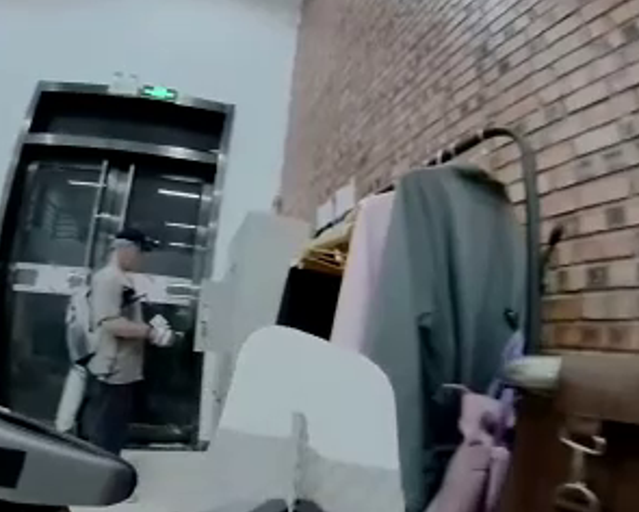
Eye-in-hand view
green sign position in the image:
(157,94)
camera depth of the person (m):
1.61
